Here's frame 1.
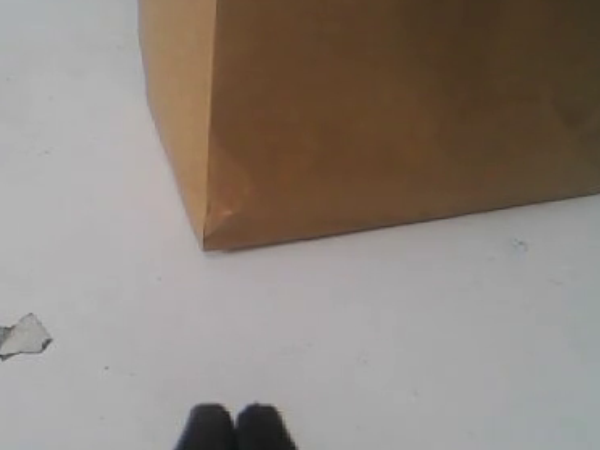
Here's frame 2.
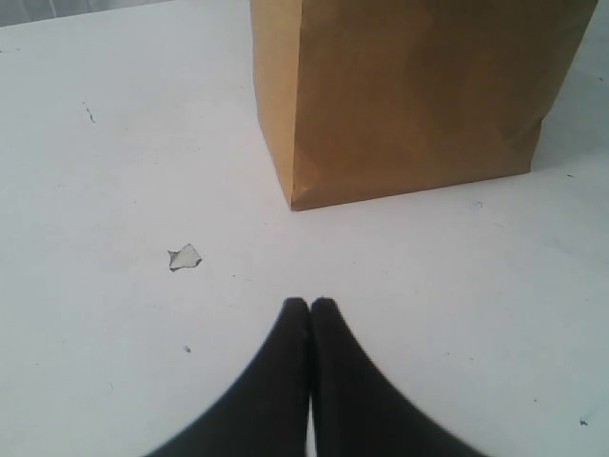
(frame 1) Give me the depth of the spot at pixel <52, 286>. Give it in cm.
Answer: That's 31.9 cm.
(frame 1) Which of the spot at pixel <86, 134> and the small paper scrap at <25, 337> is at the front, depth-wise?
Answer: The small paper scrap at <25, 337>.
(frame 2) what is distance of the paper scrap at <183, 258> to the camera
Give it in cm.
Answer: It's roughly 30.6 cm from the lens.
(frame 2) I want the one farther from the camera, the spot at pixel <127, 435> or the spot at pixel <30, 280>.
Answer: The spot at pixel <30, 280> sits farther back.
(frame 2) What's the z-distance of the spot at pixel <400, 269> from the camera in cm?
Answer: I'd estimate 30.3 cm.
